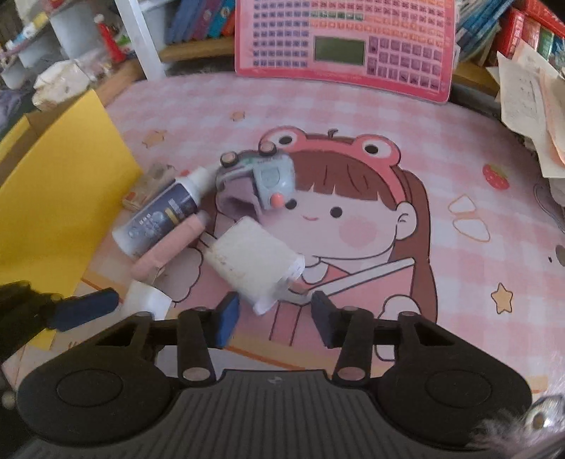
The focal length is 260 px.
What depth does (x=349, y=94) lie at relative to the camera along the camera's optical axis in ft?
0.958

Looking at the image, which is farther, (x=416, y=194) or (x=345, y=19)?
(x=345, y=19)

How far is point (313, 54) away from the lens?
0.296m

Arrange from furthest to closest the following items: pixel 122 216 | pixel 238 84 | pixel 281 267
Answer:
pixel 238 84 → pixel 122 216 → pixel 281 267

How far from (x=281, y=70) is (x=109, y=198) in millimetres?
282

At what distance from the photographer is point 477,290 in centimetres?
14.9

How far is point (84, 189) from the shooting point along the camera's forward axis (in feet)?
0.610

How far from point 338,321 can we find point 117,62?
0.657 metres

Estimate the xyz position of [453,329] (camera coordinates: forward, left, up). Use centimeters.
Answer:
(13.9, -12.2, -6.4)

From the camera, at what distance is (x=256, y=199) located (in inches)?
6.95

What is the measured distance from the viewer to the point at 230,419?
4.3 centimetres

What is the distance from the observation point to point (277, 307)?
0.168 meters

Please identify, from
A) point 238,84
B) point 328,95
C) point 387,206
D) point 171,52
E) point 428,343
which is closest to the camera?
point 428,343

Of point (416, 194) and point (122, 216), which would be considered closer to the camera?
point (416, 194)

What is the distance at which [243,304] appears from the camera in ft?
0.565

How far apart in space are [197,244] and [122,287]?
0.246 ft

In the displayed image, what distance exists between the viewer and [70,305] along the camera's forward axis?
11.8 centimetres

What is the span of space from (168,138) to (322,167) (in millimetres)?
191

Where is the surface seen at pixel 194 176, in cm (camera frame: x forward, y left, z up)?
(20.3, 6.2, 4.7)

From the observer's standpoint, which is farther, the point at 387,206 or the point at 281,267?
the point at 387,206

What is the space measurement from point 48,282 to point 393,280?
275 mm

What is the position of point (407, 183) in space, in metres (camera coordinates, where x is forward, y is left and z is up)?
(0.208, -0.118, 0.046)

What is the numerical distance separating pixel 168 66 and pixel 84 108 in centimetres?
36.5
